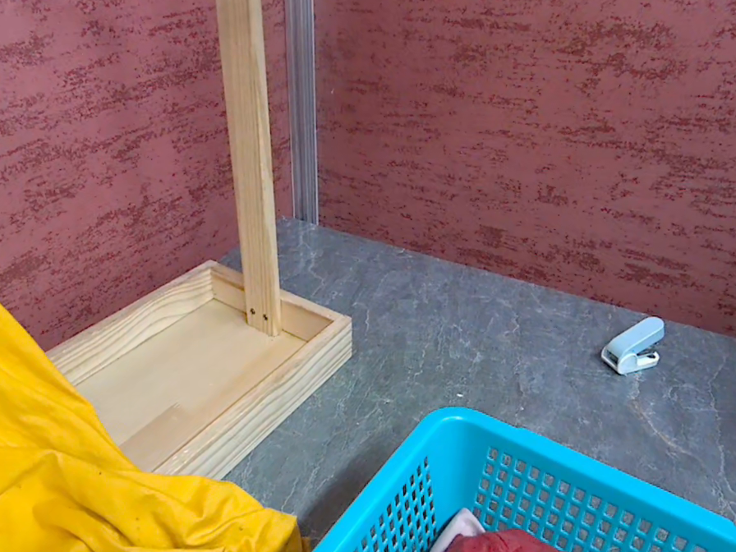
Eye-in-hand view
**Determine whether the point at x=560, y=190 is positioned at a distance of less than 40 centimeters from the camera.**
no

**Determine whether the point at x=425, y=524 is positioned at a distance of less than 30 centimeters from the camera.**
no

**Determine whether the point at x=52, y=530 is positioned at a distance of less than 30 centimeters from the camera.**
no

